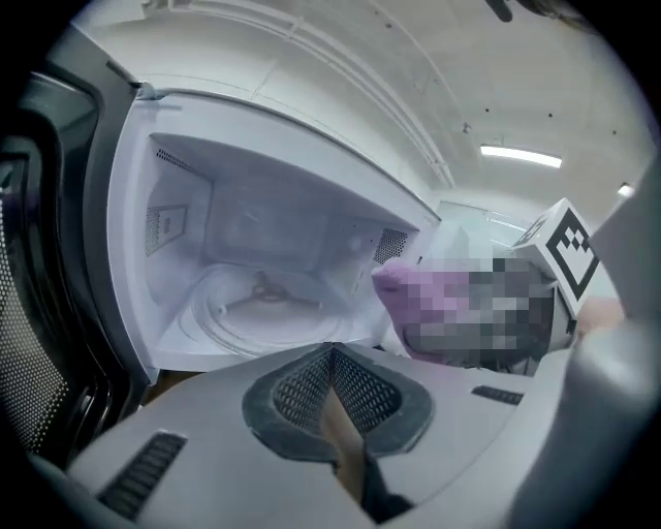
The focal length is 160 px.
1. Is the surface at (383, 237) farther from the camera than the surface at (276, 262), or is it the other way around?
the surface at (276, 262)
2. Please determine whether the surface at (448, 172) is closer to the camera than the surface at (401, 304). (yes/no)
no
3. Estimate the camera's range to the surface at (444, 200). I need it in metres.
~2.89 m
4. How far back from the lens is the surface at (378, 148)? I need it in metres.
~2.04 m
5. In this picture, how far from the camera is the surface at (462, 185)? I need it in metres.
~2.56 m
